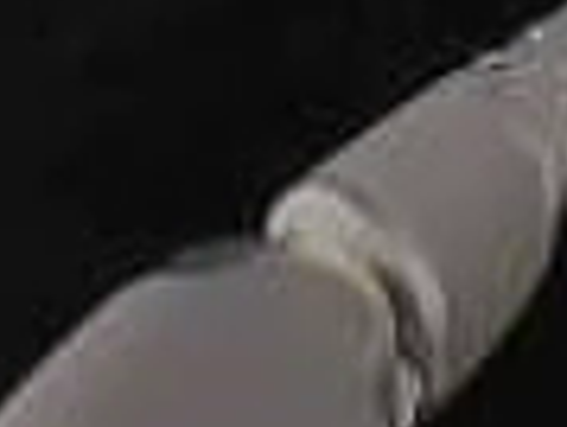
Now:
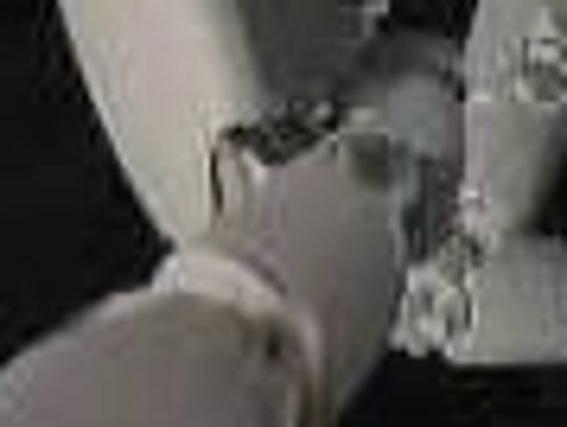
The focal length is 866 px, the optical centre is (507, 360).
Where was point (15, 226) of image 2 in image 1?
out of view
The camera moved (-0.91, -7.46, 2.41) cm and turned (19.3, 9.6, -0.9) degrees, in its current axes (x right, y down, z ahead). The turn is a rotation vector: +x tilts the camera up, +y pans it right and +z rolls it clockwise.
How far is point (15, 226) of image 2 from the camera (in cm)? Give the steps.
Match in image 1: out of view, so can't triangulate
Estimated depth: about 101.9 cm
